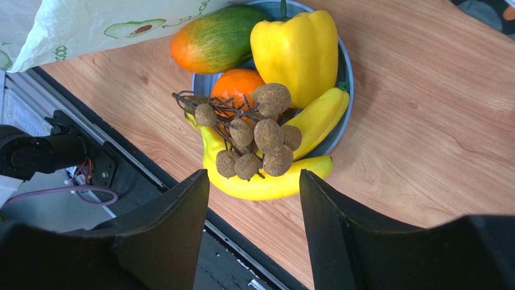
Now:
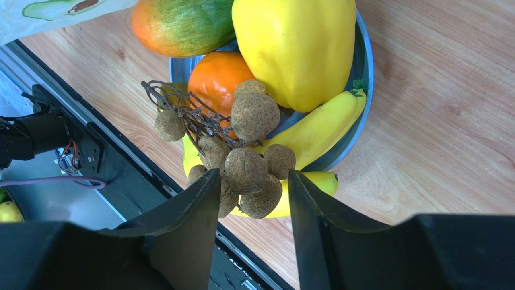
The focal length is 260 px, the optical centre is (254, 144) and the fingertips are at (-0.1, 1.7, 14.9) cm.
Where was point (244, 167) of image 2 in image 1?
[269, 129]
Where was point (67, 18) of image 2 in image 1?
[124, 40]
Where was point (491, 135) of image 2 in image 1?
[440, 122]
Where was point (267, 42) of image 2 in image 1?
[278, 54]
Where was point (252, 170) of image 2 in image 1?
[275, 132]
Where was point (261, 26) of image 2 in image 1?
[274, 43]
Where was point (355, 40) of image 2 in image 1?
[338, 55]
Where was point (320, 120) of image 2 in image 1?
[317, 107]
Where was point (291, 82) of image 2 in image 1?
[295, 82]
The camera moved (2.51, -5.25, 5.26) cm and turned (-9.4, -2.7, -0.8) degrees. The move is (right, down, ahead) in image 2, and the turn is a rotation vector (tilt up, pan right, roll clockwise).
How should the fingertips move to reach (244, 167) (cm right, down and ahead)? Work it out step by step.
In image 1: (269, 129)
Lens distortion: small
Without the rotation = (269, 129) rotated by (9.4, 2.7, 0.8) degrees = (282, 86)
Disparity in y = 86 − 167 = -81 px
Pixels from centre = 86 − 144 = -58 px
Depth = (focal length × move down − pixels from centre × move ahead) ÷ disparity = (260 × (-5.25) − (-58) × 5.26) ÷ (-81) = (-1365 − (-305.08)) ÷ (-81) = -1059.92 ÷ (-81) = 13.1 cm
Right of the camera = (x − centre x) × depth ÷ focal length = (244 − 254) × 13.1 ÷ 260 = -0.5 cm
Down from the camera = (y − centre y) × depth ÷ focal length = (167 − 144) × 13.1 ÷ 260 = 1.2 cm
From the fingertips = (right, down, depth) − fingertips = (-0.5, 1.2, 13.1) − (-0.1, 1.7, 14.9) = (-0.4, -0.5, -1.8) cm
Would closing now pinch that exact spot? maybe
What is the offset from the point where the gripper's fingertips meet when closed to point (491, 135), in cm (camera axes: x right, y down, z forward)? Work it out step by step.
In image 1: (440, 122)
Lens distortion: small
Without the rotation = (440, 122) rotated by (9.4, 2.7, 0.8) degrees = (465, 79)
Disparity in y = 79 − 135 = -56 px
Pixels from centre = 79 − 144 = -65 px
Depth = (focal length × move down − pixels from centre × move ahead) ÷ disparity = (260 × (-5.25) − (-65) × 5.26) ÷ (-56) = (-1365 − (-341.9)) ÷ (-56) = -1023.1 ÷ (-56) = 18.3 cm
Right of the camera ≈ 16.9 cm
Down from the camera ≈ -0.6 cm
From the fingertips = (right, down, depth) − fingertips = (16.9, -0.6, 18.3) − (-0.1, 1.7, 14.9) = (17.0, -2.3, 3.4) cm
Would closing now pinch that exact spot? no
